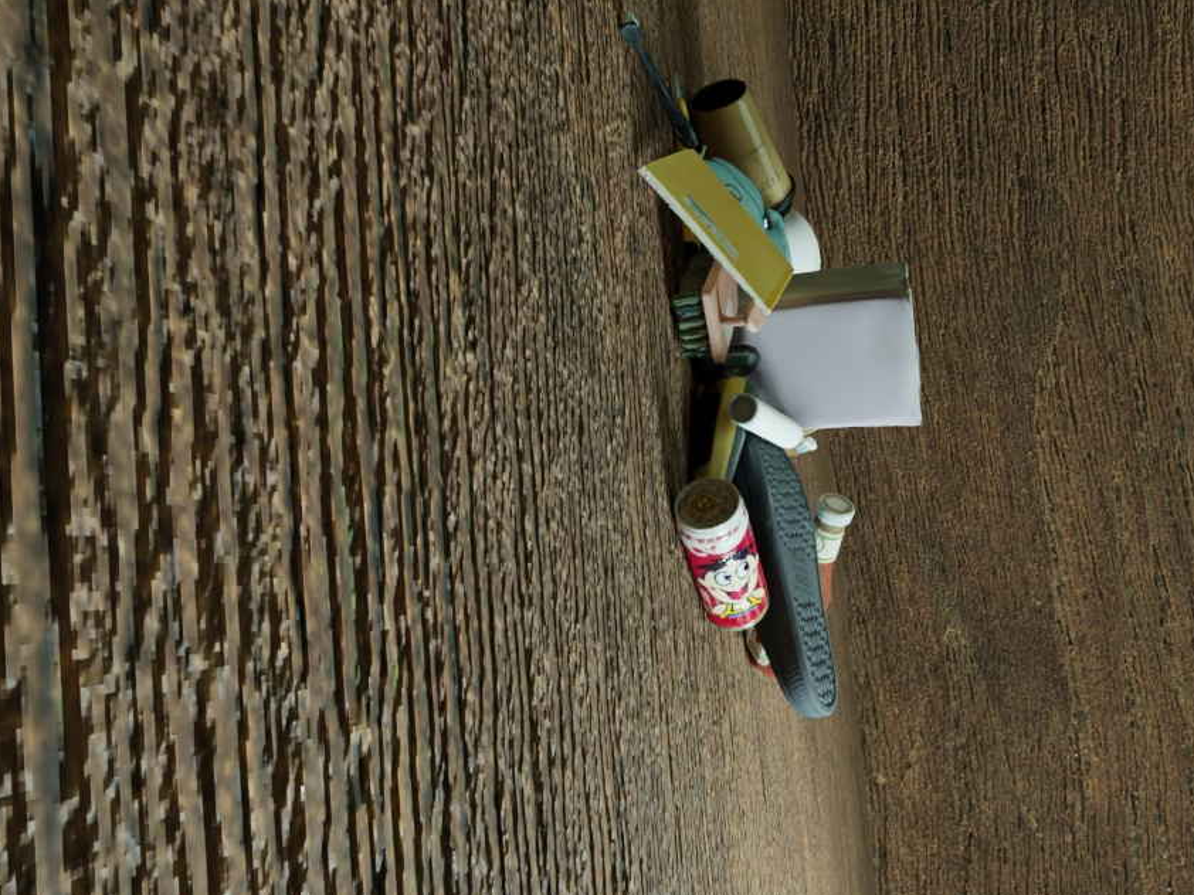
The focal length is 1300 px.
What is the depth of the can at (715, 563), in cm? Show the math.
Opposite edges: (701, 478), (741, 630)
Actual size across the line of sight ≈ 12.0 cm
Apparent size = √((741 - 701)² + (630 - 478)²) = 157 px
Distance = focal length · actual size / apparent size = 1300 · 12.0 / 157 = 99.4 cm
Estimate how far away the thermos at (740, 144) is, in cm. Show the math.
Opposite edges: (717, 80), (776, 207)
Actual size across the line of sight ≈ 14.2 cm
Apparent size = √((776 - 717)² + (207 - 80)²) = 140 px
Distance = focal length · actual size / apparent size = 1300 · 14.2 / 140 = 131.9 cm
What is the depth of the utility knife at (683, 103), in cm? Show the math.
Opposite edges: (676, 75), (691, 245)
Actual size across the line of sight ≈ 15.3 cm
Apparent size = √((691 - 676)² + (245 - 75)²) = 171 px
Distance = focal length · actual size / apparent size = 1300 · 15.3 / 171 = 116.3 cm
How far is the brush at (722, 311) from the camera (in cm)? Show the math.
Opposite edges: (689, 262), (757, 329)
Actual size across the line of sight ≈ 8.1 cm
Apparent size = √((757 - 689)² + (329 - 262)²) = 95 px
Distance = focal length · actual size / apparent size = 1300 · 8.1 / 95 = 110.8 cm
